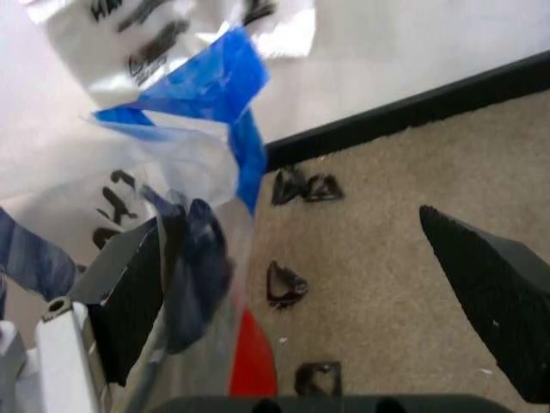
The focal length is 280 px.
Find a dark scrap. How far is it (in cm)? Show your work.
Pixel: (296, 284)
Opposite edges: (266, 279), (300, 298)
Apparent size = √((300 - 266)² + (298 - 279)²) = 39 px
True size ≈ 6.2 cm
Depth = focal length · true size / apparent size = 280 · 6.2 / 39 = 44.5 cm
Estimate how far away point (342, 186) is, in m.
0.480
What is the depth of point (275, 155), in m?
0.522
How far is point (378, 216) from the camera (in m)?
0.435
